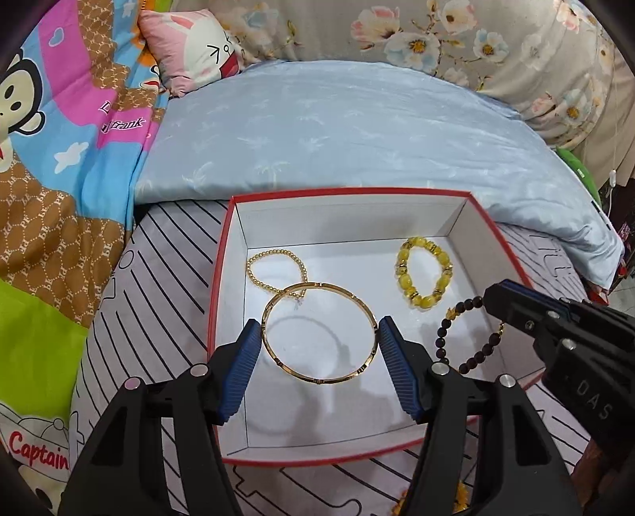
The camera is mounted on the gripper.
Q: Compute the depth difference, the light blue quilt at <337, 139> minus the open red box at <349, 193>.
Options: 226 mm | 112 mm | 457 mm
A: 112 mm
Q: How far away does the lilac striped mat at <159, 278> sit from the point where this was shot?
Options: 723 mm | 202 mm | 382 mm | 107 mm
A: 202 mm
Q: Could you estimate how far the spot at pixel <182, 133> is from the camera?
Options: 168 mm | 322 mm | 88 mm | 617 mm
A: 322 mm
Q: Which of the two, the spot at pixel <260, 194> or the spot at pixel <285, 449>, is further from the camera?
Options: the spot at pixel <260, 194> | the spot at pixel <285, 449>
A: the spot at pixel <260, 194>
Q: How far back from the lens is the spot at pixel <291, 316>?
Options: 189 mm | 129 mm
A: 189 mm
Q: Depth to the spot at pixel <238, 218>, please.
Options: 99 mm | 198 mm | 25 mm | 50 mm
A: 198 mm
